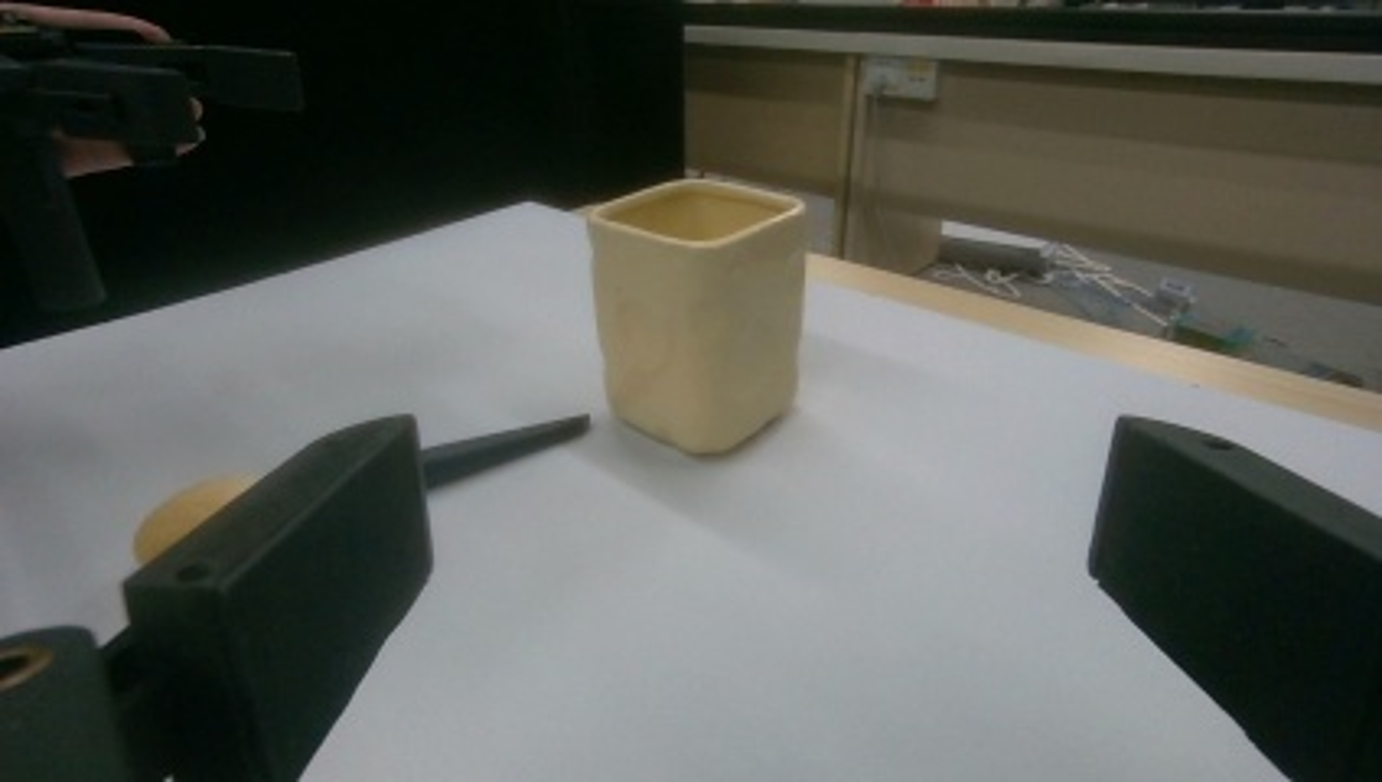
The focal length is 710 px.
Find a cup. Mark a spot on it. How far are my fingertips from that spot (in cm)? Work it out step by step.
Where the fingertips would meet: at (746, 432), depth ≈ 11.2 cm
Cup: at (718, 399), depth ≈ 32.1 cm
Ahead = object depth - fingertip depth = 32.1 - 11.2 = 20.9 cm
Right of the fingertips ≈ 0.4 cm
Down from the fingertips ≈ -0.3 cm
Total distance = √(ahead² + right² + down²) = √(20.9² + 0.4² + (-0.3)²) = 20.9 cm
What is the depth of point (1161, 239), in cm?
144.5
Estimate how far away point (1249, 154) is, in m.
1.292
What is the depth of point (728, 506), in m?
0.311
